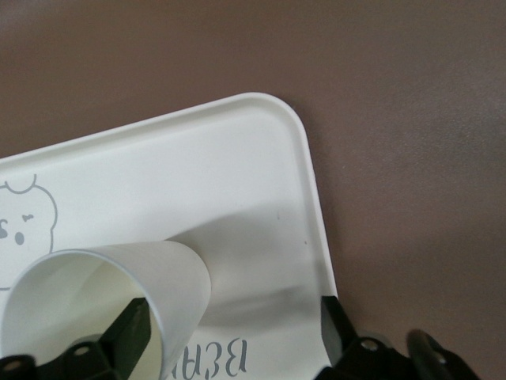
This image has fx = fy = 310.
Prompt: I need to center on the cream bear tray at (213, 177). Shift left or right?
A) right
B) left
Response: B) left

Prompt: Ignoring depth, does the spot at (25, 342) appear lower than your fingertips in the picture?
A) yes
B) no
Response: A) yes

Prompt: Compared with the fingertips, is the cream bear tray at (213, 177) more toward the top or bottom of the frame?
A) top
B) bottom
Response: A) top

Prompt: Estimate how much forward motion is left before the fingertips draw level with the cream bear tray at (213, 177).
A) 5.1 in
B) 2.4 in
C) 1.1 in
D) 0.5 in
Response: C) 1.1 in

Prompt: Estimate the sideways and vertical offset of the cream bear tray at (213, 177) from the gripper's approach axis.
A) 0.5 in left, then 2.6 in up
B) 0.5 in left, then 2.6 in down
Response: A) 0.5 in left, then 2.6 in up

